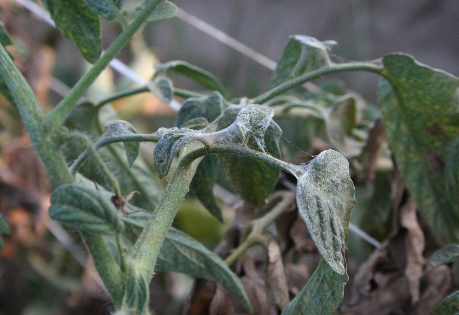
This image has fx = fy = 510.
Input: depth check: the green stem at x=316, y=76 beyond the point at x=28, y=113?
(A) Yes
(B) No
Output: A
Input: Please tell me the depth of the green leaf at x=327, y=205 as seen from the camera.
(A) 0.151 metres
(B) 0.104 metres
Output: A
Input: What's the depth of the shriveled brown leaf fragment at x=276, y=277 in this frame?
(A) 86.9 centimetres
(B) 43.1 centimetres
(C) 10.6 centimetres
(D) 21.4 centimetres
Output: D
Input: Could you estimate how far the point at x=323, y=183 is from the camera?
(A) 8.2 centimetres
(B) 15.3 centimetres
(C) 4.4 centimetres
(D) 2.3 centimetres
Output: B
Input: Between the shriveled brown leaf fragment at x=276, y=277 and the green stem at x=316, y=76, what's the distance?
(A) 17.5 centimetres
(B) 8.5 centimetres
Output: B
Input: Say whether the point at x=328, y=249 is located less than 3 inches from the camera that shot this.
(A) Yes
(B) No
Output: B
